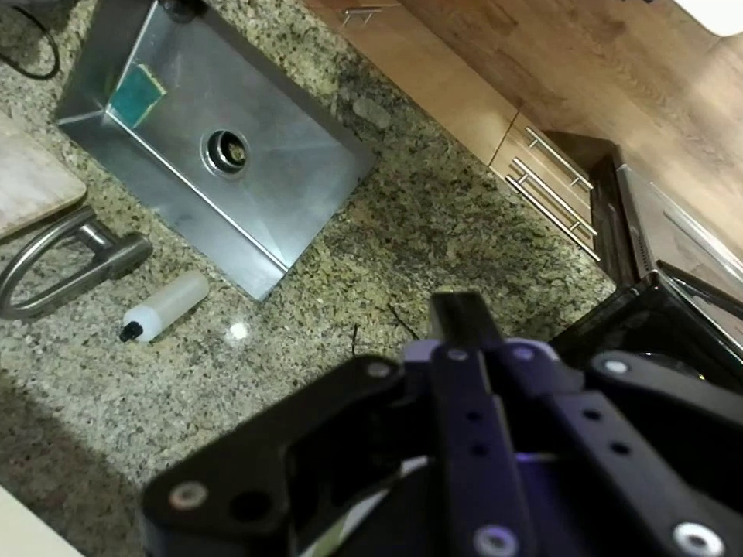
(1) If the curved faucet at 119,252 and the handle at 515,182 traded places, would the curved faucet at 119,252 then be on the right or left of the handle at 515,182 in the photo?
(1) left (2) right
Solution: (2) right
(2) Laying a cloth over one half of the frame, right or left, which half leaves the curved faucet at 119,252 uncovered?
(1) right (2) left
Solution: (1) right
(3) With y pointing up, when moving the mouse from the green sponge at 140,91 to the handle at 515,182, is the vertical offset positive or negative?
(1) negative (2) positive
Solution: (1) negative
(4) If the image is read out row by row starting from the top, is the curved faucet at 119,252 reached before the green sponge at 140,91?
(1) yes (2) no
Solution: (2) no
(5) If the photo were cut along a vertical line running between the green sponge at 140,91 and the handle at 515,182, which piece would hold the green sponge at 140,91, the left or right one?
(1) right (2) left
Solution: (2) left
